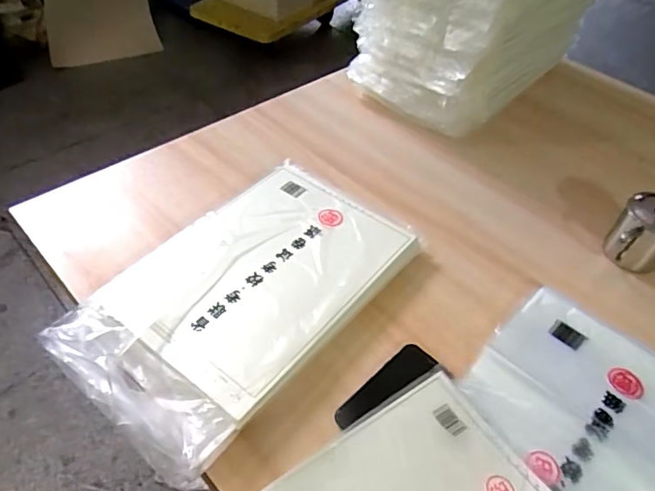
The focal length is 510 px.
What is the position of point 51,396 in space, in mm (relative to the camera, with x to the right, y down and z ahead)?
(-805, 442, 1446)

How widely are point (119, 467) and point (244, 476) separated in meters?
0.96

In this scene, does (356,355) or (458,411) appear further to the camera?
(356,355)

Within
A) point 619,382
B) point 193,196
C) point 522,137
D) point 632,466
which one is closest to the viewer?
point 632,466

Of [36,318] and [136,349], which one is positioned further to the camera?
[36,318]

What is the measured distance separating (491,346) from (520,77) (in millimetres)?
636

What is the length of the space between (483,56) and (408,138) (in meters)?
0.19

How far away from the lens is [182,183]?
0.87m

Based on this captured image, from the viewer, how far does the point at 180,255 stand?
2.355ft

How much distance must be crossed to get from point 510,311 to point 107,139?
2.15 metres

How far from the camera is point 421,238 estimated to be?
76.8cm

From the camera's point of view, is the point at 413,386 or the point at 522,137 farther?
the point at 522,137

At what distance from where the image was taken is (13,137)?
7.634 ft

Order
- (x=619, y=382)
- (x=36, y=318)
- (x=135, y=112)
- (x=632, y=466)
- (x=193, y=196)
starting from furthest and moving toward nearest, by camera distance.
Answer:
(x=135, y=112), (x=36, y=318), (x=193, y=196), (x=619, y=382), (x=632, y=466)

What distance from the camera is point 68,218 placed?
31.82 inches

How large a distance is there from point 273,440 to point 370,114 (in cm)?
69.1

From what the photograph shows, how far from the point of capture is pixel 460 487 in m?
0.49

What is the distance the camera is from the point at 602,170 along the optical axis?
92.2 centimetres

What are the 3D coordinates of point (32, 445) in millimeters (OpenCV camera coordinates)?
(-799, 542, 1340)

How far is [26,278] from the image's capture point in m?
1.78

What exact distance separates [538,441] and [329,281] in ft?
1.04

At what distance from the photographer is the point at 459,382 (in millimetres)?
614

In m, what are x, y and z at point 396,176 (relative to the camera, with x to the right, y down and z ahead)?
(0.117, -0.117, 0.868)
